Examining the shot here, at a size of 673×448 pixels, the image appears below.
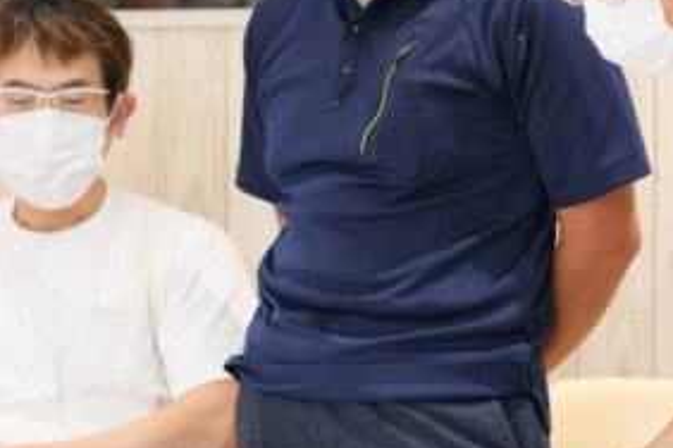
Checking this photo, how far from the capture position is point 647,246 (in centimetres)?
248

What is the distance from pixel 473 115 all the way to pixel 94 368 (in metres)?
0.81

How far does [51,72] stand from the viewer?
2.23 m

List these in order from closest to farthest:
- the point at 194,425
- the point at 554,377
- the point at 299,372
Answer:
the point at 299,372 → the point at 194,425 → the point at 554,377

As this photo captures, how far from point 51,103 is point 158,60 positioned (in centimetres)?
52

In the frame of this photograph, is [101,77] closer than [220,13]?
Yes

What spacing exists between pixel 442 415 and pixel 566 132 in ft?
1.14

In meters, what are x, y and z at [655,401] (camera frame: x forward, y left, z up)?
(2.16, -0.48, -0.27)

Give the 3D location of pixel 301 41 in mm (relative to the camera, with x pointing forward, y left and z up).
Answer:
(1753, 41, 219)

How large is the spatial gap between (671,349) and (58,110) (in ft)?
3.58

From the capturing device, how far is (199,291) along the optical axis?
2167 millimetres

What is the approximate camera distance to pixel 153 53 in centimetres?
271

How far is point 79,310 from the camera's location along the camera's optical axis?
7.18ft

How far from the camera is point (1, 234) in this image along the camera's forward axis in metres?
2.29

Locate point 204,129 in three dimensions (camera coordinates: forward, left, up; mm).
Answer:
(2679, 240, 172)

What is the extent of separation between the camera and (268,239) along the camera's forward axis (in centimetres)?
264

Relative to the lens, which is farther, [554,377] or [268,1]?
[554,377]

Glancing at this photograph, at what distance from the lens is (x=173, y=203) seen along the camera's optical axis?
106 inches

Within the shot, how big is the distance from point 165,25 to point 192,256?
65 cm

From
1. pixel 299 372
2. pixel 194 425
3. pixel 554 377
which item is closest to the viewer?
pixel 299 372

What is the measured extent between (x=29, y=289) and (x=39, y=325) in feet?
0.21

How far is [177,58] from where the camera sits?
8.85 feet

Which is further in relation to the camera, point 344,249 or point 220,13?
point 220,13
